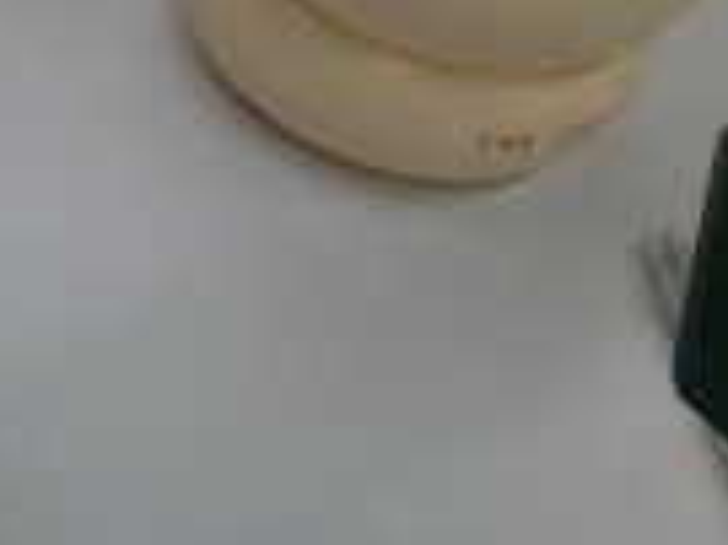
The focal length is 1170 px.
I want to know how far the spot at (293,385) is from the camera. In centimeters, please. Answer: 21.2 cm
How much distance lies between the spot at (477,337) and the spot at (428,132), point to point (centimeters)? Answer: 4.0 cm
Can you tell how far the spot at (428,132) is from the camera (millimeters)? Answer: 230 mm
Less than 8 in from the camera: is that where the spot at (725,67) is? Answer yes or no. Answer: no
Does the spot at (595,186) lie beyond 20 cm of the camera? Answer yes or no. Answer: yes
